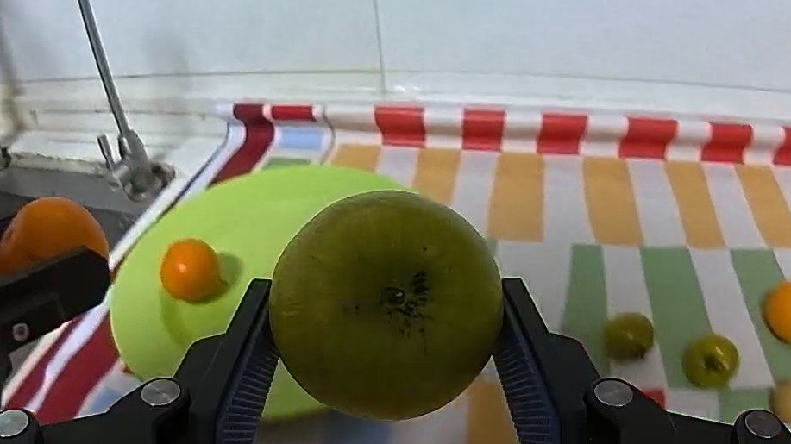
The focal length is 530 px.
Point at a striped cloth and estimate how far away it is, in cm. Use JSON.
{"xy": [681, 245], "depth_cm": 32.3}
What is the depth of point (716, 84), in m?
0.385
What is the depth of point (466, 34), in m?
0.422
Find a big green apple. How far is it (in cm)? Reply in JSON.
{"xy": [387, 305], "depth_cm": 9.2}
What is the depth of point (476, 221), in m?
0.371
